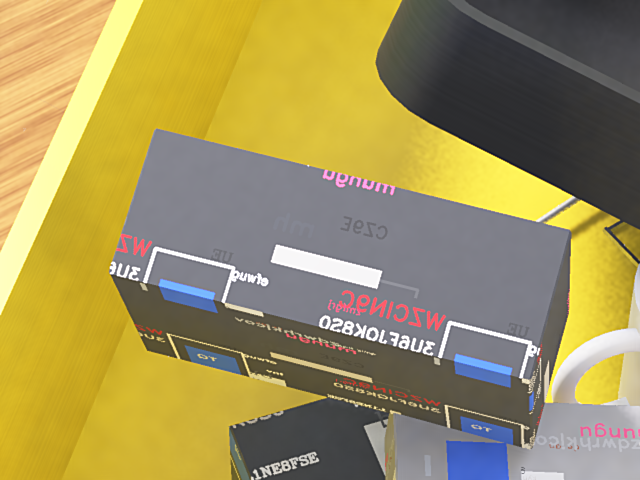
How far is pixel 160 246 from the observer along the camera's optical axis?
107.4 centimetres

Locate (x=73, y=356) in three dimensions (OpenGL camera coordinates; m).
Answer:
(-0.106, -0.050, -1.215)

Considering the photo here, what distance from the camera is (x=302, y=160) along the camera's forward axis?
135.3cm

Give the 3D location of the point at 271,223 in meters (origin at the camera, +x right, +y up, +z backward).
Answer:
(-0.018, 0.006, -1.073)

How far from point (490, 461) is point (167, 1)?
0.830 ft

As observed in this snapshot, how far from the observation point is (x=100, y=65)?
3.836 ft

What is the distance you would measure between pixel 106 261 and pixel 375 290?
0.21 metres

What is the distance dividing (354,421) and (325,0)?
0.977 ft

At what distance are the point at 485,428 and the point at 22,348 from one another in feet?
0.62

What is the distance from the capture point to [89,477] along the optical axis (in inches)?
48.99

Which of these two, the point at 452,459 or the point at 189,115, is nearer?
the point at 452,459

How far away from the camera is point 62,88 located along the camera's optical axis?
4.544 feet

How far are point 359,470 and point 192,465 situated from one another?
10.1 centimetres

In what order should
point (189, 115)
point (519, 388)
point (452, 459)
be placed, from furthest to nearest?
point (189, 115), point (452, 459), point (519, 388)

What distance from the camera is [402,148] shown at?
135.7 centimetres

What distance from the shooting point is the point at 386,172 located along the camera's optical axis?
1.35 m

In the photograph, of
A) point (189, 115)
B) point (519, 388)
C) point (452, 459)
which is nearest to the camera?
point (519, 388)

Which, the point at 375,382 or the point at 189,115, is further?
the point at 189,115

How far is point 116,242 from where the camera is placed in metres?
1.24

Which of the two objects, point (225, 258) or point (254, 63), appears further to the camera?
point (254, 63)

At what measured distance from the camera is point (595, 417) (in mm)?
1161

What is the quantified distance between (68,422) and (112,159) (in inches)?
4.71

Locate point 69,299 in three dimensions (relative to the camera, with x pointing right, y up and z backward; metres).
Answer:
(-0.105, -0.025, -1.187)
